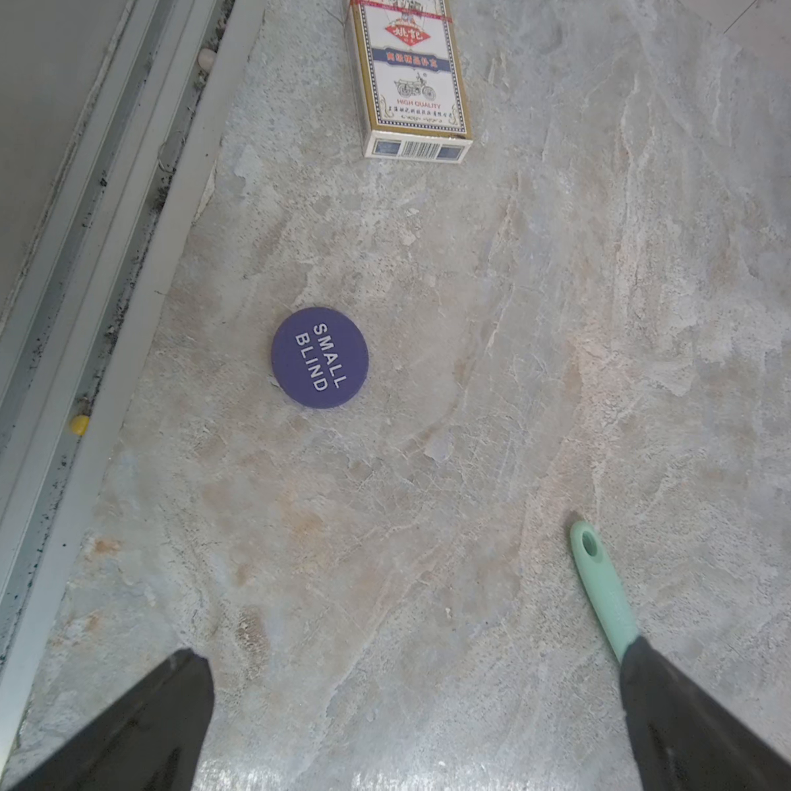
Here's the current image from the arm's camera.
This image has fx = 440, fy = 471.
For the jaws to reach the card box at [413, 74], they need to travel 0.2cm left, 13.4cm up and 22.9cm forward.
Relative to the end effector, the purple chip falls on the left.
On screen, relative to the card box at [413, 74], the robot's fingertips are lower.
